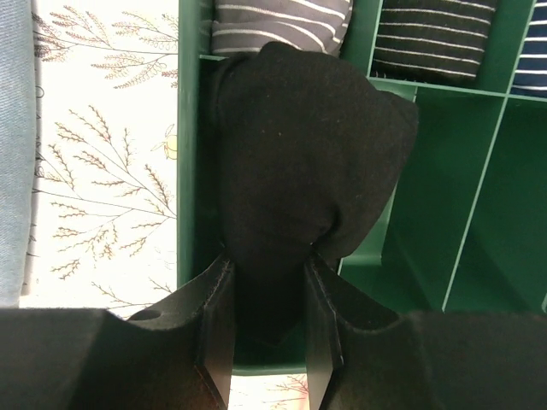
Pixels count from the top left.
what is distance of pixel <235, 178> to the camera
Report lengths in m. 0.106m
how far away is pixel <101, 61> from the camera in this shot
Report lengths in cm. 16.4cm
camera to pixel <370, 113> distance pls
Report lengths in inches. 3.9in
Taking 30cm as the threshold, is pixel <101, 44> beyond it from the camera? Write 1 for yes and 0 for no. 0
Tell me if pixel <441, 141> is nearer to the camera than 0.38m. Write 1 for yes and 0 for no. 1
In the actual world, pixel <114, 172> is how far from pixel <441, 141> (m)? 0.170m
